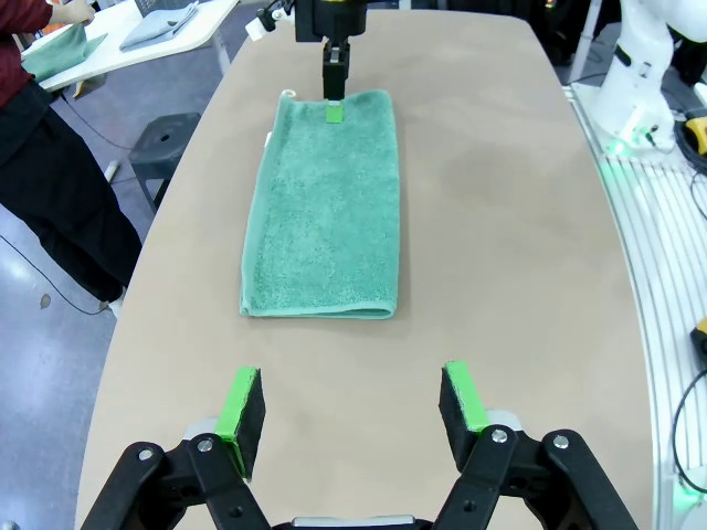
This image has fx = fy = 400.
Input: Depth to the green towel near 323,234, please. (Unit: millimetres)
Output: Depth: 440 millimeters.
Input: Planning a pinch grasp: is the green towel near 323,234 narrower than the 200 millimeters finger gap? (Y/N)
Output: Y.
